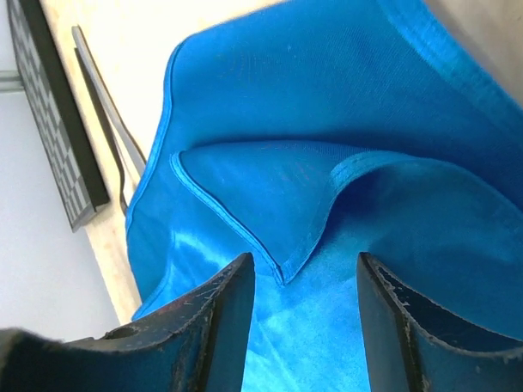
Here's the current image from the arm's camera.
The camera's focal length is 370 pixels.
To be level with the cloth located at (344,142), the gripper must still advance 0.031 metres.
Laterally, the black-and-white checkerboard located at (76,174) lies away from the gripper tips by 0.300 metres to the left.
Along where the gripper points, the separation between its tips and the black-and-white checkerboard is 0.256 metres.
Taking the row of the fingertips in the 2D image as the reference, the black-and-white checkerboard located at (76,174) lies above it.
